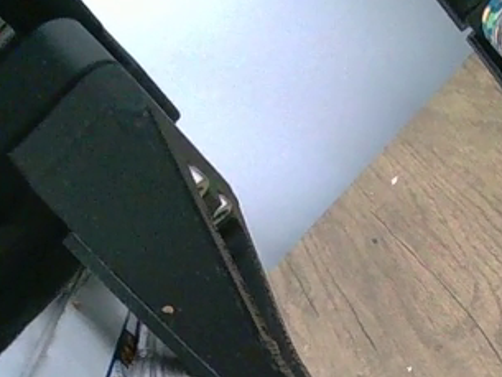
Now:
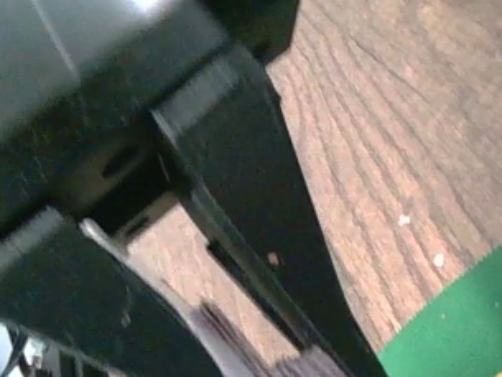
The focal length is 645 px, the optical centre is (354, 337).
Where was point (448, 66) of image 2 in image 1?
out of view
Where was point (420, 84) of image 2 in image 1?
out of view
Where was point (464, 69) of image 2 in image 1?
out of view
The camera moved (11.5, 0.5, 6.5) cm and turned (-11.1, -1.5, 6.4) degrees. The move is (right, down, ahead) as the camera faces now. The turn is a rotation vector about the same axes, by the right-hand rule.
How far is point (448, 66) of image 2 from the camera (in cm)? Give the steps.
In image 1: out of view, so can't triangulate
Depth ~ 23.2 cm
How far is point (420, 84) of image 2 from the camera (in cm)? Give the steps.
In image 1: out of view, so can't triangulate
Depth ~ 24.1 cm
